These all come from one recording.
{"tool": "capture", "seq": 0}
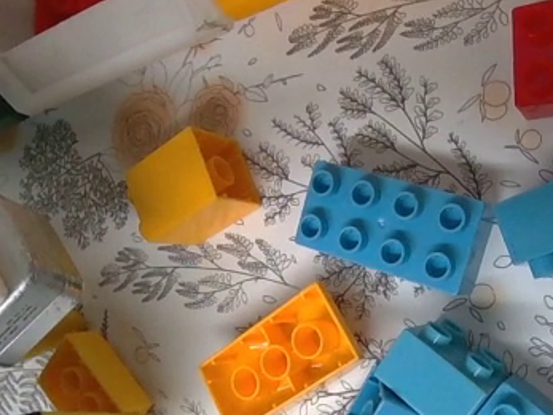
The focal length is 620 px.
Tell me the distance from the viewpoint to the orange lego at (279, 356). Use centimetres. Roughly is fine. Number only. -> 23
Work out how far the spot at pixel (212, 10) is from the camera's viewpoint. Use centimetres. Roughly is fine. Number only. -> 24
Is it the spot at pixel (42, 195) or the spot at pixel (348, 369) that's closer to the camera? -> spot at pixel (348, 369)
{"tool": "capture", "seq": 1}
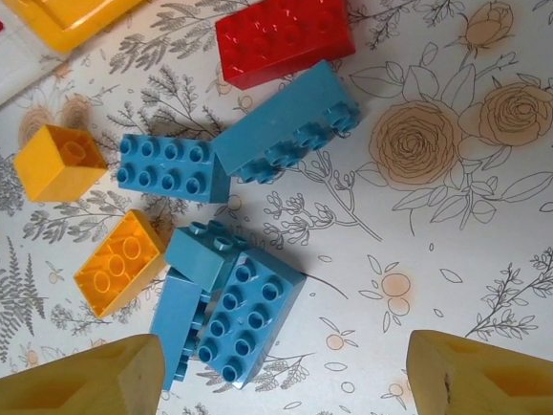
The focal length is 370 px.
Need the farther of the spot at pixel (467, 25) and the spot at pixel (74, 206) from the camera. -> spot at pixel (74, 206)
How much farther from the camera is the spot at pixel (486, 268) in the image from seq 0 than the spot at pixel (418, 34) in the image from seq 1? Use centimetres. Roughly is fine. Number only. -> 4
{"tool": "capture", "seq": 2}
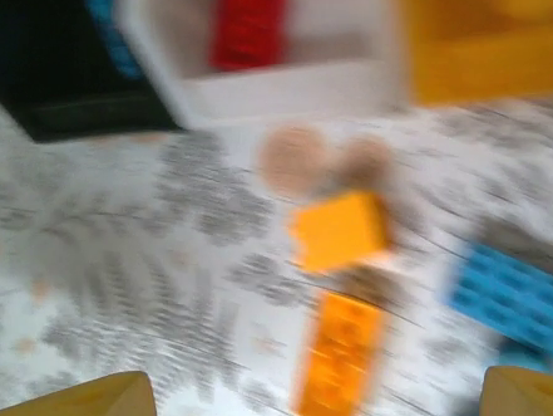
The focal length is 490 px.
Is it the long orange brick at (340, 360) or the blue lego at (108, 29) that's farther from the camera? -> blue lego
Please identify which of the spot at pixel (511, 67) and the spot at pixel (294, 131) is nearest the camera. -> spot at pixel (511, 67)
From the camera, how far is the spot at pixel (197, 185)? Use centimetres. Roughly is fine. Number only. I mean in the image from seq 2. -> 30
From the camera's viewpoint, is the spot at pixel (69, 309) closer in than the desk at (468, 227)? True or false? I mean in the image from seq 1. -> false
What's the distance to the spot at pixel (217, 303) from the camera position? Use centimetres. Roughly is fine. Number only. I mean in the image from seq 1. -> 21
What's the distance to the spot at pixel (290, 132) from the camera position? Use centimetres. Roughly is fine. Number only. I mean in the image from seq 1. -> 16
